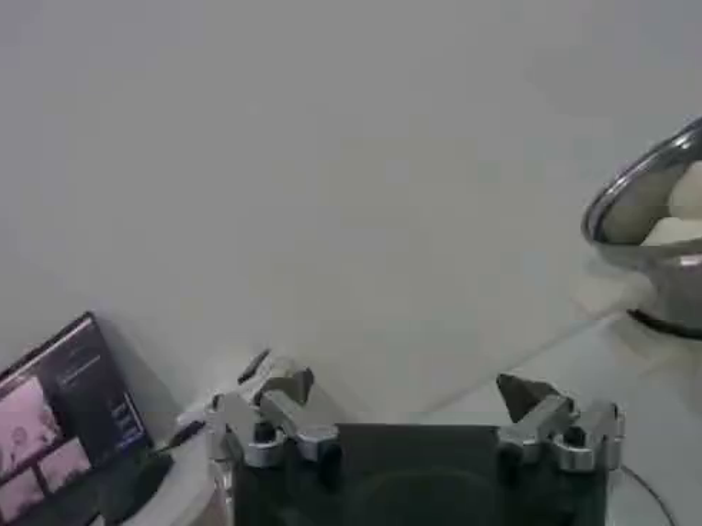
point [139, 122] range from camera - 43.2 centimeters
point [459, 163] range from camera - 43.5 centimeters
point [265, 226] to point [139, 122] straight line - 14.2 centimeters
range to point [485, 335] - 44.2 centimeters
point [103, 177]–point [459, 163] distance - 32.1 centimeters
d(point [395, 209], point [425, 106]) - 9.8 centimeters
